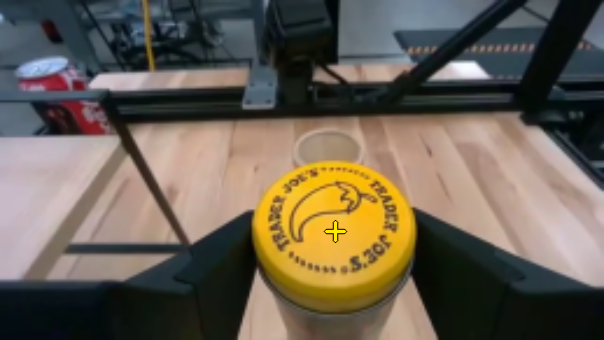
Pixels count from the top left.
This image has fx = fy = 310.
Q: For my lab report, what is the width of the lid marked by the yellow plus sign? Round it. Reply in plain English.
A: Side to side, the width of the lid marked by the yellow plus sign is about 2 inches.
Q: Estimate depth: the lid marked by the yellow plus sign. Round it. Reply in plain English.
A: The distance from the camera to the lid marked by the yellow plus sign comes out to 3 inches.
